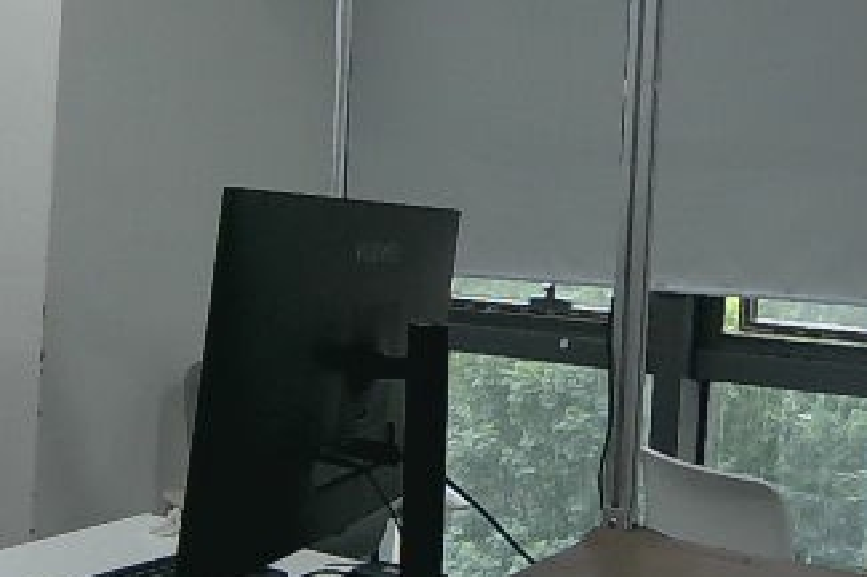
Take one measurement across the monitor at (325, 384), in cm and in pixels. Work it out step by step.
True size ≈ 31.5 cm
Endpoints: (310, 545), (344, 199)
Size in the image = √((344 - 310)² + (545 - 199)²) = 348 px
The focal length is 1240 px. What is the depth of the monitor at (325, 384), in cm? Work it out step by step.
Depth = focal length × true size / size in the image = 1240 × 31.5 / 348 = 112.2 cm
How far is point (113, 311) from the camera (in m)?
2.391
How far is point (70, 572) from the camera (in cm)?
142.2
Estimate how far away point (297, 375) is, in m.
1.064
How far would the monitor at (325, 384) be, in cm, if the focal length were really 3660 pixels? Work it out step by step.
Depth = focal length × true size / size in the image = 3660 × 31.5 / 348 = 331.3 cm
